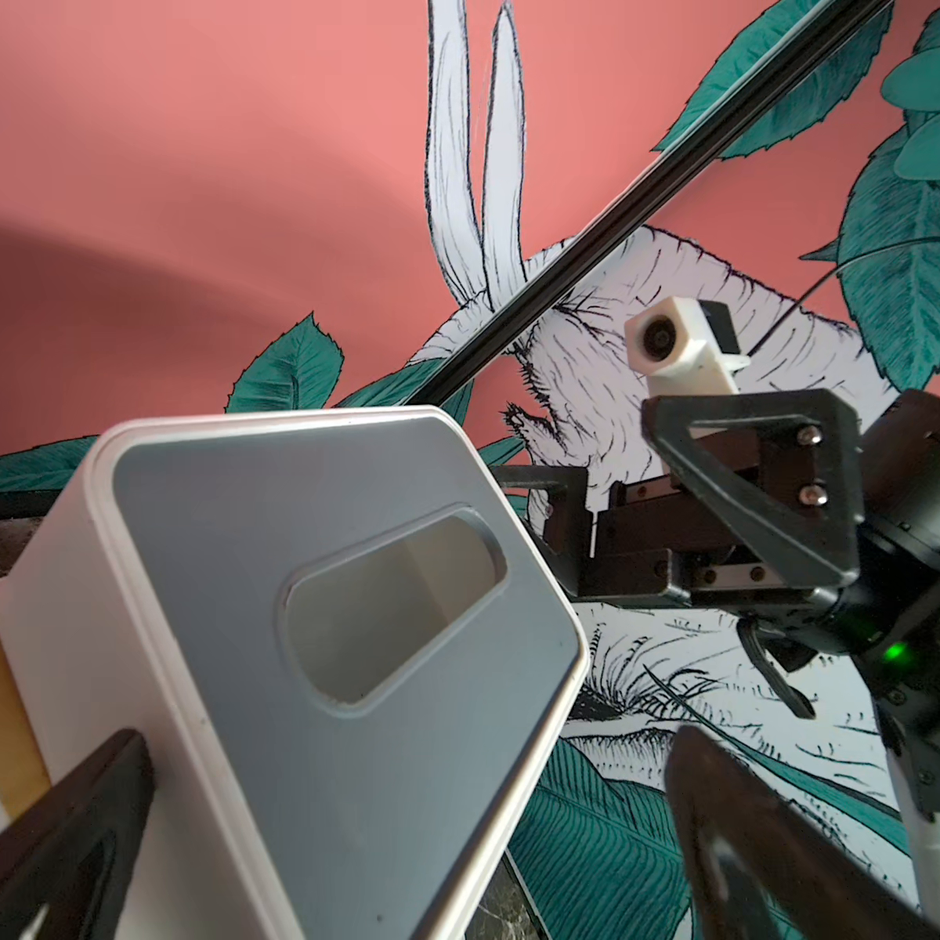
Prompt: Work out how the tool tip must move in its own frame to touch the top box at (219, 521). Use cm. No need to be exact.
Response: left: 4 centimetres, up: 2 centimetres, forward: 4 centimetres

